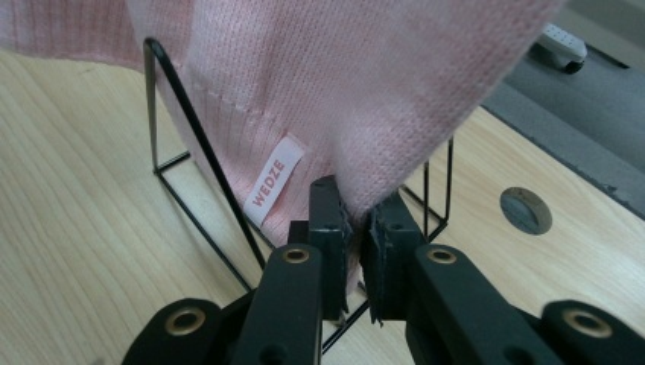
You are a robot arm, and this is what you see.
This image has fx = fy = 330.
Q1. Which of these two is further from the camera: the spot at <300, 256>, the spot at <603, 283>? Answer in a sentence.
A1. Measured from the camera, the farther of the spot at <300, 256> and the spot at <603, 283> is the spot at <603, 283>.

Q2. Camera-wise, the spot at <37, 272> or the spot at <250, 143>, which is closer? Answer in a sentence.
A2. Between the spot at <37, 272> and the spot at <250, 143>, the lens is nearest to the spot at <250, 143>.

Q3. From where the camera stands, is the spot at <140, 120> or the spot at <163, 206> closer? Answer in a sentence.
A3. Between the spot at <140, 120> and the spot at <163, 206>, the lens is nearest to the spot at <163, 206>.

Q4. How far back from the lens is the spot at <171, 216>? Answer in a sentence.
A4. Relative to the camera, the spot at <171, 216> sits at a depth of 10.0 in.

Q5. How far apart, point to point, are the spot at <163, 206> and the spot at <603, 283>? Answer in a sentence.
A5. The distance from the spot at <163, 206> to the spot at <603, 283> is 14.4 in.

